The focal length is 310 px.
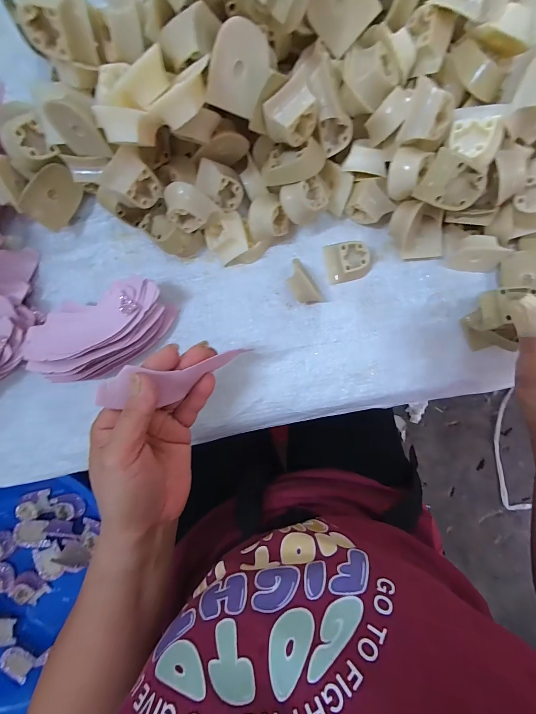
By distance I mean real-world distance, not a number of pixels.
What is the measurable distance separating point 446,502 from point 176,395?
3.705 ft

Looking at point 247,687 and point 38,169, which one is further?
point 38,169

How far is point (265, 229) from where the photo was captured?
0.289 m

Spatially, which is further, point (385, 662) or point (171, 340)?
point (171, 340)

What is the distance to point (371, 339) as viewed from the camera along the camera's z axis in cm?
33.4

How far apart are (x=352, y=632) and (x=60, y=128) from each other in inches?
16.43

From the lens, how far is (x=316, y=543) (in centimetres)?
24.7

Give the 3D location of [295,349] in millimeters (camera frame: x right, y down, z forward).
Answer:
(29, -8, 335)

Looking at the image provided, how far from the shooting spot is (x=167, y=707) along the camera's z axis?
16.8 cm

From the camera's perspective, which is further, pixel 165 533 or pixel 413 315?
pixel 413 315

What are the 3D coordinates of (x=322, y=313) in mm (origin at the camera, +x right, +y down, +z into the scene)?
(59, -47, 335)

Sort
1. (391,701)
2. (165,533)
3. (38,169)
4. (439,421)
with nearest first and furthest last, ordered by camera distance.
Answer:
(391,701) < (165,533) < (38,169) < (439,421)

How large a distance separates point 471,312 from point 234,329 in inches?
9.95

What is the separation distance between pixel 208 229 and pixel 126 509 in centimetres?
25.0

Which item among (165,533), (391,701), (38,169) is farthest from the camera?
(38,169)

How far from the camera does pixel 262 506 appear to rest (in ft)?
1.159

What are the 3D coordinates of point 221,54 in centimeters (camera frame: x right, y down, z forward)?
(-3.1, -20.4, 20.5)

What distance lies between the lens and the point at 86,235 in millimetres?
324

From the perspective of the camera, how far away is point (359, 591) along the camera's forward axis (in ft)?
0.654

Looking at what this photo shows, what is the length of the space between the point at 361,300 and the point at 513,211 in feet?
0.502

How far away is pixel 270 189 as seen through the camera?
302 millimetres

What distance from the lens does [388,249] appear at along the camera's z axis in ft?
1.103

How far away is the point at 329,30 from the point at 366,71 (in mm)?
43
